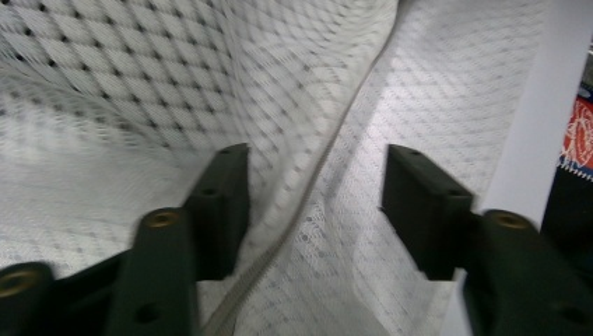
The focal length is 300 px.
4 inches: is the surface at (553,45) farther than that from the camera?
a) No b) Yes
b)

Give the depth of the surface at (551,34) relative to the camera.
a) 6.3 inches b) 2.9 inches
a)

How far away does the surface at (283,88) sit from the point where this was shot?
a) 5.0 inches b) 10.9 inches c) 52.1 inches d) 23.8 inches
a)

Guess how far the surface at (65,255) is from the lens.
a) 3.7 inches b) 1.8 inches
a)

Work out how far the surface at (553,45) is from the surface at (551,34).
0.3 inches

